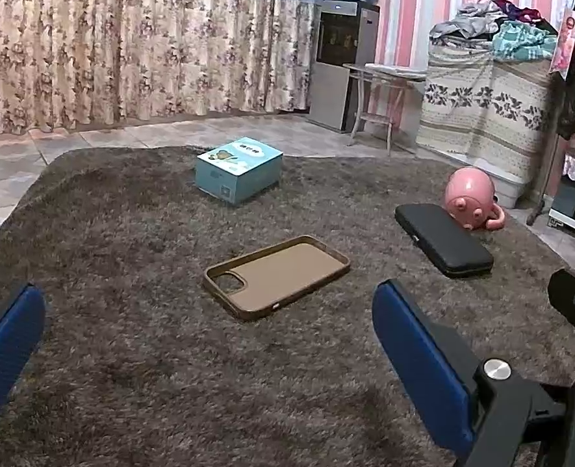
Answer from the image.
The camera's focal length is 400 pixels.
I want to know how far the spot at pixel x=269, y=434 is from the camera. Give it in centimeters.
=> 24.1
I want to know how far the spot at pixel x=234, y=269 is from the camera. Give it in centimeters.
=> 39.6
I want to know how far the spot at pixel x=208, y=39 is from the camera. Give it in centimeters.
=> 249.9
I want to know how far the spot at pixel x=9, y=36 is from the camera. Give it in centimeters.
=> 161.8
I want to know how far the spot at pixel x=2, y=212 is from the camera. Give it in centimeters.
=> 126.0
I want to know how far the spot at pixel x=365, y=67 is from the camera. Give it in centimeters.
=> 261.2
